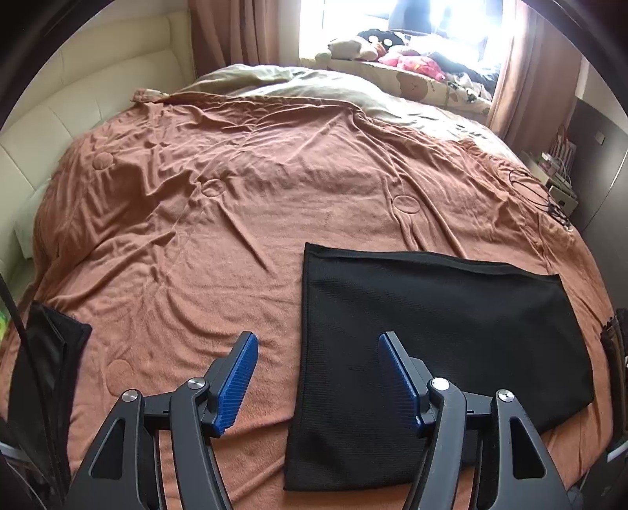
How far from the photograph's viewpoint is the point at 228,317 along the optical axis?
0.282 m

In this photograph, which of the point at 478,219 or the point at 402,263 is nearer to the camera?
the point at 402,263

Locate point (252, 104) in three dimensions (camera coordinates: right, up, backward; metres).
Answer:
(-0.199, 0.529, -0.611)

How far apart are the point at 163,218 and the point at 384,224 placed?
1.340 feet

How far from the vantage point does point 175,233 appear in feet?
1.189

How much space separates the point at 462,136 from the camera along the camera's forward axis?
753 millimetres

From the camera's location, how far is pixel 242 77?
65.5 centimetres

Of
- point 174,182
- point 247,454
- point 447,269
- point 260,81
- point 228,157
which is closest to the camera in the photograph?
point 247,454

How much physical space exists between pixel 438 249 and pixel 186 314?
40.6 cm

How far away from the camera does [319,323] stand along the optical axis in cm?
28.1

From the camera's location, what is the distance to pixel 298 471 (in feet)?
0.567

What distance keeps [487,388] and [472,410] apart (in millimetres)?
253

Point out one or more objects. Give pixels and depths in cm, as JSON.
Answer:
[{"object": "black garment", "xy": [431, 345], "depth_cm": 26.4}, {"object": "brown bedspread", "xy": [235, 204], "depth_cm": 40.7}]

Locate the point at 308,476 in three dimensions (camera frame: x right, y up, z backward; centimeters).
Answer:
(-0.7, -20.0, -17.1)

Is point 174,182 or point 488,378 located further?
point 174,182

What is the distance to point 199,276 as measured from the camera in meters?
0.317

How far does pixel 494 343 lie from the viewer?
10.21 inches

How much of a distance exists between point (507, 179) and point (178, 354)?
0.965 m
